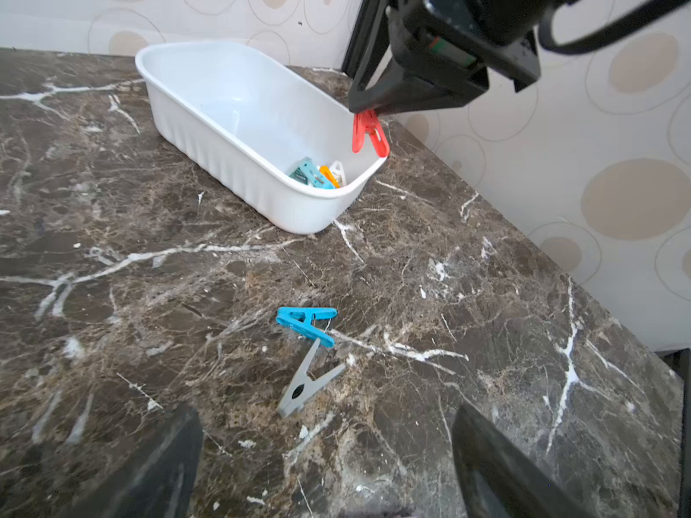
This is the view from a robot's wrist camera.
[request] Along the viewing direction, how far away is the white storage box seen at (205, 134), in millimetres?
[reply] Close to 247 millimetres.
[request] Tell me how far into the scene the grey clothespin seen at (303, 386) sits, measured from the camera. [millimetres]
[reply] The camera is 196 millimetres from the grey clothespin seen at (303, 386).
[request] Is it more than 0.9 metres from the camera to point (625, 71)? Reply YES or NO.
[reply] NO
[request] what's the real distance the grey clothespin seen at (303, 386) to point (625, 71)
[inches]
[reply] About 21 inches.
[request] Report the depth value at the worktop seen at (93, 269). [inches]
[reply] 8 inches from the camera.
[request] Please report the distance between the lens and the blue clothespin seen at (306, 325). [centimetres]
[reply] Somewhere near 22 centimetres.
